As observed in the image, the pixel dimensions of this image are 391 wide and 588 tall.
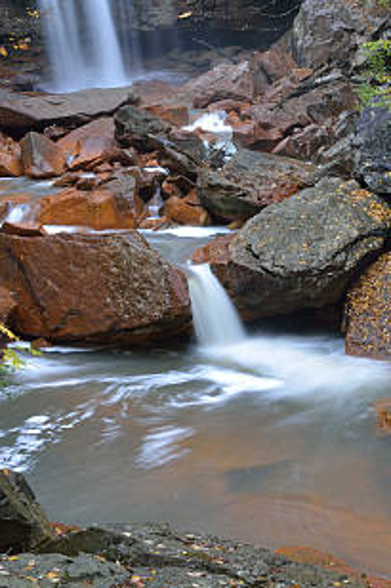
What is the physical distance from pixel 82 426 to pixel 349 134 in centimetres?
629

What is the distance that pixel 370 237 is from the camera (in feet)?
30.2

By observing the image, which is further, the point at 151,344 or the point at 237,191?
the point at 237,191

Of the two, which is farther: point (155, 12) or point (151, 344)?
point (155, 12)

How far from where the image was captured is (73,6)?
22425mm

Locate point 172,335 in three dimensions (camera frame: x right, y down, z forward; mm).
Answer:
(-280, 499, 9502)

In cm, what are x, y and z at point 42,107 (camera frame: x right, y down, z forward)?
(-334, -409, 1646)

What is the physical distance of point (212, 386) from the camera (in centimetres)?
879

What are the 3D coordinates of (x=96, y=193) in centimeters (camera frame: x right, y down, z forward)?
(-158, -161, 1205)

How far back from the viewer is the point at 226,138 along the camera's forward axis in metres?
16.4

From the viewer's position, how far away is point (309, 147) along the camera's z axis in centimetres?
1410

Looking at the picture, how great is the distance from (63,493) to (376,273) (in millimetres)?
4614

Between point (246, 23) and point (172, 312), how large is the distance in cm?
1787

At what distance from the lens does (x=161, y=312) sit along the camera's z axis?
9.04 m

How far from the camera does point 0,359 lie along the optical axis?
24.9ft

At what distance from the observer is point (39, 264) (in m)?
9.19

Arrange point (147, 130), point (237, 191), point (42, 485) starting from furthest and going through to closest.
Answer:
point (147, 130) → point (237, 191) → point (42, 485)

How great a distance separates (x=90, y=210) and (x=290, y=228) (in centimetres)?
377

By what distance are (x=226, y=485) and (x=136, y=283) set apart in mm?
3185

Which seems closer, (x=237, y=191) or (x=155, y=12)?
(x=237, y=191)

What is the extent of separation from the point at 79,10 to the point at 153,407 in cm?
1757

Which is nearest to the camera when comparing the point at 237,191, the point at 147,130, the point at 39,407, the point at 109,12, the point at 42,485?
the point at 42,485

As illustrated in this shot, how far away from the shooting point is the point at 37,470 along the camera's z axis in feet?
23.2
